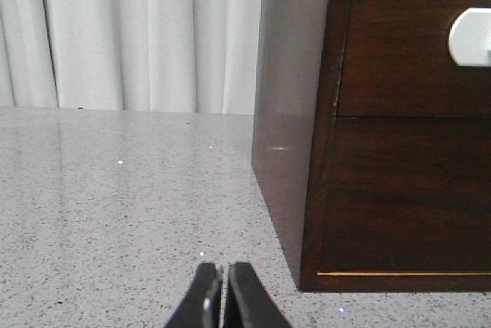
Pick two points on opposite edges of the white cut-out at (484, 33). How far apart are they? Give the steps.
True span ≈ 3.0 cm
Opposite edges: (483, 66), (485, 8)
Span in pixels = √((485 − 483)² + (66 − 8)²) = 58 px
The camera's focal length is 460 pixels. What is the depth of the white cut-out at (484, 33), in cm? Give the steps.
Depth = focal length × true span / span in pixels = 460 × 3.0 / 58 = 23.8 cm
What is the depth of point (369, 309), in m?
0.282
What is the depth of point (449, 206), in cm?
28.2
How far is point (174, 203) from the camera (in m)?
0.420
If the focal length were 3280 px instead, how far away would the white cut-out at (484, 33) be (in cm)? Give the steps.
Depth = focal length × true span / span in pixels = 3280 × 3.0 / 58 = 169.7 cm
